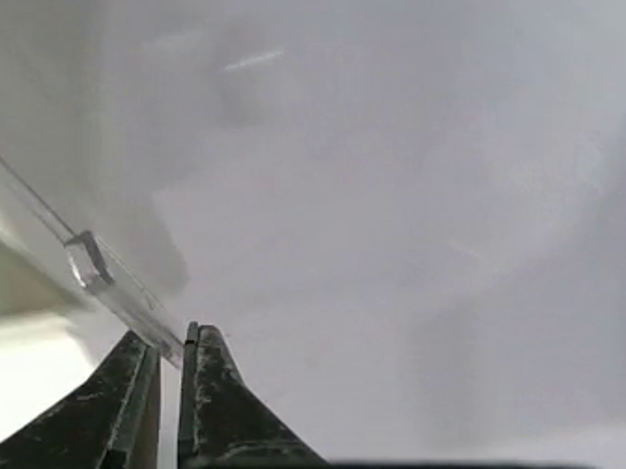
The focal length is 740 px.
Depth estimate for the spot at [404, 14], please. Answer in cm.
48.2 cm
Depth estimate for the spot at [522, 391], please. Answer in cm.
79.6 cm
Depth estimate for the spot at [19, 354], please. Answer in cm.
54.3 cm
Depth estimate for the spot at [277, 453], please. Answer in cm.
8.2 cm
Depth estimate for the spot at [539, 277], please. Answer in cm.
67.9 cm
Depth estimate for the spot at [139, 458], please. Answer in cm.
9.3 cm
